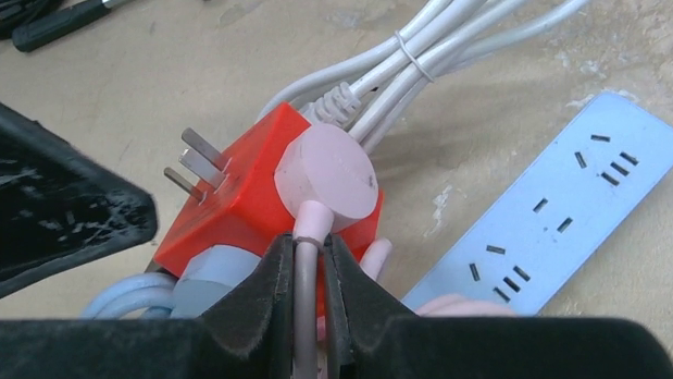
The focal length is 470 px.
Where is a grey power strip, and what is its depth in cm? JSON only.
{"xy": [573, 195], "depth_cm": 20.6}
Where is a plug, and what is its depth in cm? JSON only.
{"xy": [234, 214], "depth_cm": 14.9}
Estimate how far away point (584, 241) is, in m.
0.199
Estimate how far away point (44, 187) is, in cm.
10.1
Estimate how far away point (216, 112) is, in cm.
29.7
